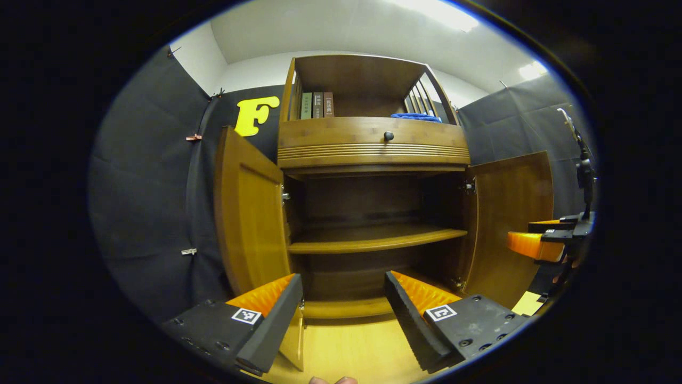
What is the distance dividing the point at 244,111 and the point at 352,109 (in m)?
0.362

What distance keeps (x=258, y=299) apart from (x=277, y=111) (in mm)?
549

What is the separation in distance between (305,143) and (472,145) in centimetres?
82.0

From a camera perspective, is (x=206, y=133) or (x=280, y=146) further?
(x=206, y=133)

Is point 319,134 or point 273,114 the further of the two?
point 273,114

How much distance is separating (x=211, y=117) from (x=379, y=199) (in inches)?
27.07

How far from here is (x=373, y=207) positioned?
504 millimetres

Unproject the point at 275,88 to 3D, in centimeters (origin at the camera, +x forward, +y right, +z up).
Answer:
(45.6, -22.9, 42.2)

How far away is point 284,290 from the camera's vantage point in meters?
0.099

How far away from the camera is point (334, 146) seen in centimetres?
26.8

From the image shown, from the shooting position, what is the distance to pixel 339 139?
269mm

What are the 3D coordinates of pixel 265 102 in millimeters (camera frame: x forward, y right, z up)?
(448, -248, 347)

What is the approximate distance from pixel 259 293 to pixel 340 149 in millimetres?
247

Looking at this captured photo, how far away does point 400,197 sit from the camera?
1.659 feet

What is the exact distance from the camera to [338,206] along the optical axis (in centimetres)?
50.2

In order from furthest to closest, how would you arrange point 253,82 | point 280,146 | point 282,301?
point 253,82 → point 280,146 → point 282,301

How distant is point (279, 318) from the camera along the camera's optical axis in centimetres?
6.8

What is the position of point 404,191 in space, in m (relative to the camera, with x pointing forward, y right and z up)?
(0.506, 0.201, 0.010)

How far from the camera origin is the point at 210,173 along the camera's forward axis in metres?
0.419

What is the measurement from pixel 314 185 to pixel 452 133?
398 millimetres

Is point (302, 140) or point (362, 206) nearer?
point (302, 140)

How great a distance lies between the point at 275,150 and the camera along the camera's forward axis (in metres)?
0.448

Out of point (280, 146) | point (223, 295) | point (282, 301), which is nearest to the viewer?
point (282, 301)
